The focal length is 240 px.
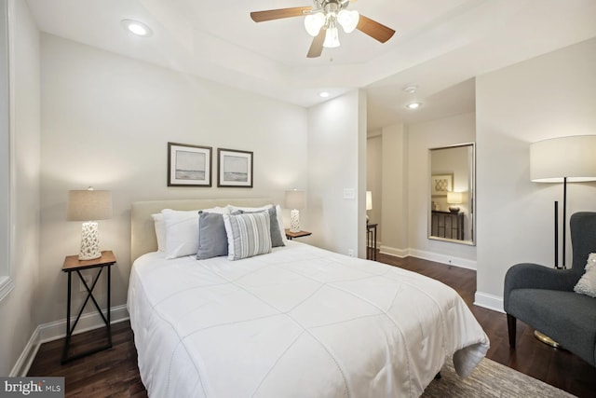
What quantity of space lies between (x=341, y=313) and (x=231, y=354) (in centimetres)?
51

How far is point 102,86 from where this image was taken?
2320mm

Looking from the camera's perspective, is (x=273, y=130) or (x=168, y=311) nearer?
(x=168, y=311)

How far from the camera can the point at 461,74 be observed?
8.96 feet

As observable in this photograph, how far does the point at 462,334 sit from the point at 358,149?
7.40 feet

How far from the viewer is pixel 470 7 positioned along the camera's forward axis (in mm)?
2084

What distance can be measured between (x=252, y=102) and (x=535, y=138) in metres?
3.24

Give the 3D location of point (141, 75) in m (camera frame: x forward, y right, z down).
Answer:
(2.52, -1.64, -1.28)

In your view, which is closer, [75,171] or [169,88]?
[75,171]

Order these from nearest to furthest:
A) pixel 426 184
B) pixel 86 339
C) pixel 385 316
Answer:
pixel 385 316 < pixel 86 339 < pixel 426 184

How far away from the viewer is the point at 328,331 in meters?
0.97

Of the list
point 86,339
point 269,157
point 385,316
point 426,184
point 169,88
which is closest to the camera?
point 385,316

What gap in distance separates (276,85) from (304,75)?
15.7 inches

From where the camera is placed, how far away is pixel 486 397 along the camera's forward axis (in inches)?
58.7

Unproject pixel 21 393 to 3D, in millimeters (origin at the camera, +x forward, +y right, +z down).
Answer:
(1271, -1453, 1024)

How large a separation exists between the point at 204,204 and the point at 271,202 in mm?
987

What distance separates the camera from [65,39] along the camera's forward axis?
7.09 feet

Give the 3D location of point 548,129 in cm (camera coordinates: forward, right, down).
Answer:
(238, 246, -69)

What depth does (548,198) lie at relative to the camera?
93.7 inches

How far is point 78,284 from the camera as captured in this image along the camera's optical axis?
7.21 ft

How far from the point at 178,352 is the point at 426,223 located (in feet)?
15.6

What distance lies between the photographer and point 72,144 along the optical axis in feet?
7.15

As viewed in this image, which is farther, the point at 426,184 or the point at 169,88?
the point at 426,184
